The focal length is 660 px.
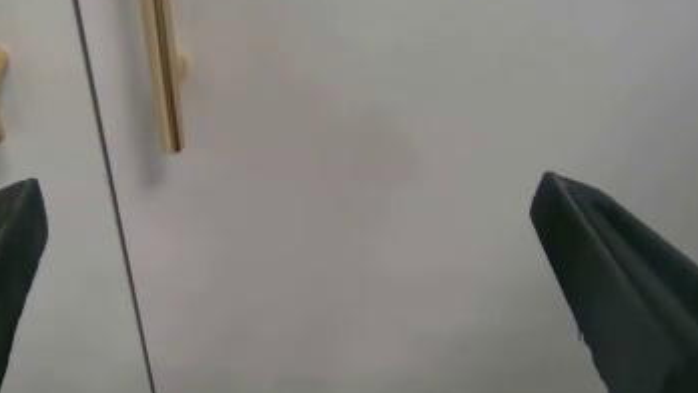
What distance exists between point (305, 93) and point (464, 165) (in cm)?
8.3

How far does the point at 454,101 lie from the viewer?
0.932 ft

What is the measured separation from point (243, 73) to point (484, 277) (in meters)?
0.178

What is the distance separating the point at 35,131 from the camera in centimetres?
27.8

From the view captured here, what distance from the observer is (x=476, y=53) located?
10.60 inches

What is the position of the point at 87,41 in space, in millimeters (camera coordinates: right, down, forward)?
(-104, -63, 251)

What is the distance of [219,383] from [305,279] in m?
0.125

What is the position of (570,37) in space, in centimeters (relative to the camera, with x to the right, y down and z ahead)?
(8.3, -6.1, 26.8)

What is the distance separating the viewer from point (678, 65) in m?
0.281

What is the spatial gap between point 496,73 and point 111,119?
163mm

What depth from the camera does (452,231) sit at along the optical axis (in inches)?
13.29

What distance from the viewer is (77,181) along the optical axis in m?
0.300

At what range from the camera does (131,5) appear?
0.792 feet

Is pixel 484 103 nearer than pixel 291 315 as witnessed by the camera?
Yes

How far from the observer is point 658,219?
34.1 cm

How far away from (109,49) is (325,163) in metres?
0.107

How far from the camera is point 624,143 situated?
1.005ft

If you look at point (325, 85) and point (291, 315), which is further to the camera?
point (291, 315)

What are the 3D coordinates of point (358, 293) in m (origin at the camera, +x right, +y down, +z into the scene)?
(0.004, 0.054, 0.368)

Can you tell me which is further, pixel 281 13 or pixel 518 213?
pixel 518 213

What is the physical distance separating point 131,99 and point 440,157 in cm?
13.9
